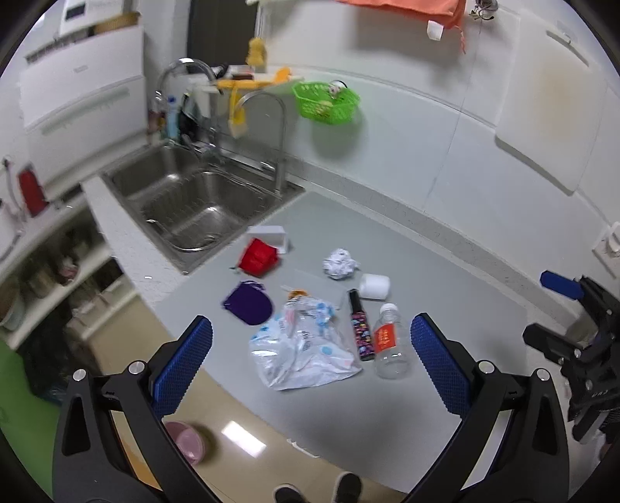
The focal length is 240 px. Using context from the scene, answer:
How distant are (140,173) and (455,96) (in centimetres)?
111.9

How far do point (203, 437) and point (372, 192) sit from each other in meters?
1.19

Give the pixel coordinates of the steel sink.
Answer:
(194, 201)

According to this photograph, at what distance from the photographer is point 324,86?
0.48m

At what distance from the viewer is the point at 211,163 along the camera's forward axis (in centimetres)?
71.8

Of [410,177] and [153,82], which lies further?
[153,82]

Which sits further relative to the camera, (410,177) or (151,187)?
(151,187)

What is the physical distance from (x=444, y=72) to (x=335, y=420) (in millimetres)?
650

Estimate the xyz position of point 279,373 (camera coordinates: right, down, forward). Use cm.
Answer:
(-4.1, 16.4, 28.7)

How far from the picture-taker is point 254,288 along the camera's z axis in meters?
0.40

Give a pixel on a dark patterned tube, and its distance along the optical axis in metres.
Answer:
(360, 329), 0.353 metres

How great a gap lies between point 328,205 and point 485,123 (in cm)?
44.2

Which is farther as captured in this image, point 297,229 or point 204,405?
point 204,405

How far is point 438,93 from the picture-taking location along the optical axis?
14.27 inches

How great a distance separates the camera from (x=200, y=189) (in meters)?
0.70

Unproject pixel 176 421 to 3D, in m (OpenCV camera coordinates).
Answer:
(-0.535, 0.687, 0.659)

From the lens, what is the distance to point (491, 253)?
47.1 centimetres

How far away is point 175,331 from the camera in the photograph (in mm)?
325

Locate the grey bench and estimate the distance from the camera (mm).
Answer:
(426, 279), 472 mm

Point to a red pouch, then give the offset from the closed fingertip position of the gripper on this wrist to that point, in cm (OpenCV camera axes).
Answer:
[258,257], offset (-8.9, -2.3, 27.4)

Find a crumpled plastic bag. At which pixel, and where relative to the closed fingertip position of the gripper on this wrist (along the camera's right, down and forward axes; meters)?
(302, 348), offset (-0.009, 0.097, 0.172)

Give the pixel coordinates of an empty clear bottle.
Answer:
(390, 343)

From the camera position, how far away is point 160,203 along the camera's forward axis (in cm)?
60.9
